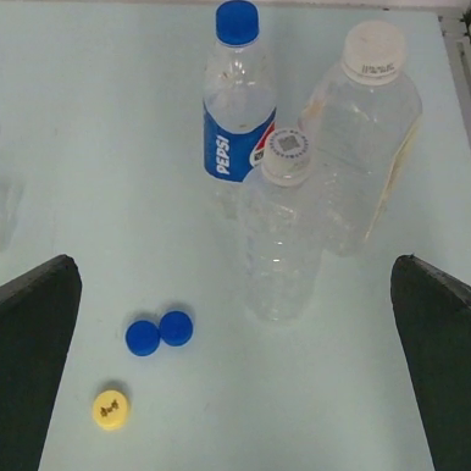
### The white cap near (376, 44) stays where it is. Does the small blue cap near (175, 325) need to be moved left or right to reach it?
right

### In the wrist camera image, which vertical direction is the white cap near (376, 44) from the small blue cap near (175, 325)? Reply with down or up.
up

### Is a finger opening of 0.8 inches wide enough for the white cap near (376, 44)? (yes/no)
no

